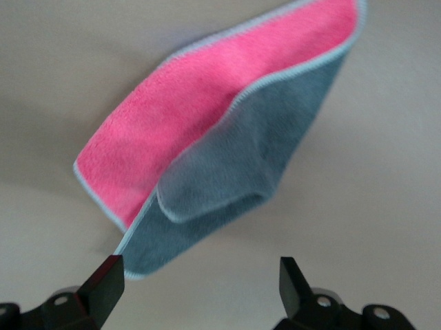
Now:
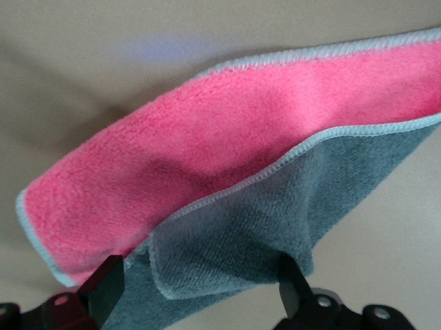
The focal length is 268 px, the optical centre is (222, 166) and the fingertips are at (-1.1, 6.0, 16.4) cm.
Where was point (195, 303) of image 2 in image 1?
[203, 230]
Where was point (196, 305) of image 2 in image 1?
[204, 231]
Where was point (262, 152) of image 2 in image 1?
[217, 108]
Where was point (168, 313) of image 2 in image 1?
[186, 238]
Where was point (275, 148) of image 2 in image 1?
[226, 103]
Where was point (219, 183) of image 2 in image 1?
[193, 136]
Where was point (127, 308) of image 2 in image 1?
[157, 236]
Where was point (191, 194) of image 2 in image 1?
[177, 147]
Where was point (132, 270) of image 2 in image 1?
[153, 207]
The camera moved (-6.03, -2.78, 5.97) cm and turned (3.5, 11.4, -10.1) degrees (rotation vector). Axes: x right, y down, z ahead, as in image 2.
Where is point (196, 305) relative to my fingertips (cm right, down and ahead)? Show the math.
Match in image 1: (204, 231)
Lens distortion: small
Corrected for the turn = (204, 231) rotated by (-3.5, -11.4, 10.1) degrees = (135, 242)
Disparity in y = 242 − 305 = -63 px
Pixels from centre = 242 − 166 = 76 px
Depth = (focal length × move down − pixels from centre × move ahead) / disparity = (268 × (-2.78) − 76 × 5.97) / (-63) = (-745.04 − 453.72) / (-63) = -1198.76 / (-63) = 19.0 cm
Right of the camera ≈ -1.9 cm
Down from the camera ≈ 10.0 cm
From the fingertips = (right, down, depth) − fingertips = (-1.9, 10.0, 19.0) − (-1.1, 6.0, 16.4) = (-0.8, 4.0, 2.6) cm
If I closed now, would that point be between the fingertips? no
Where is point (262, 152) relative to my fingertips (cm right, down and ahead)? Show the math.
Match in image 1: (217, 108)
Lens distortion: small
Corrected for the turn = (217, 108) rotated by (-3.5, -11.4, 10.1) degrees = (172, 119)
Disparity in x = 172 − 262 = -90 px
Pixels from centre = 172 − 222 = -50 px
Depth = (focal length × move right − pixels from centre × move ahead) / disparity = (268 × (-6.03) − (-50) × 5.97) / (-90) = (-1616.04 − (-298.5)) / (-90) = -1317.54 / (-90) = 14.6 cm
Right of the camera = (x − centre x) × depth / focal length = (262 − 222) × 14.6 / 268 = 2.2 cm
Down from the camera = (y − centre y) × depth / focal length = (152 − 166) × 14.6 / 268 = -0.8 cm
From the fingertips = (right, down, depth) − fingertips = (2.2, -0.8, 14.6) − (-1.1, 6.0, 16.4) = (3.3, -6.8, -1.8) cm
If I closed now, would that point be between the fingertips? no
